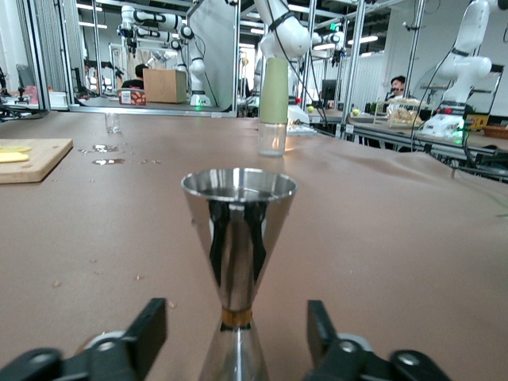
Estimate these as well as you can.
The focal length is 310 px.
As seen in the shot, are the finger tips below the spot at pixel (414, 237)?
yes
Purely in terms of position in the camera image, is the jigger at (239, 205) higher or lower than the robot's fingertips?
higher
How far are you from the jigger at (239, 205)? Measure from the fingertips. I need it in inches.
approx. 2.8in
